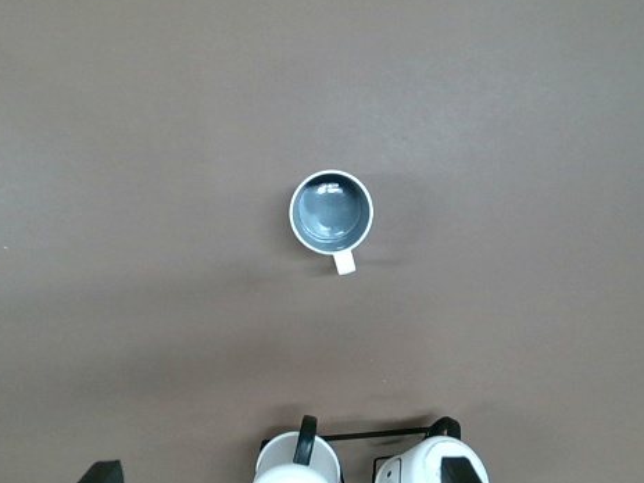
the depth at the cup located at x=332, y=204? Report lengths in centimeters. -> 60.3
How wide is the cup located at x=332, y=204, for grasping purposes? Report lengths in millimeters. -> 91
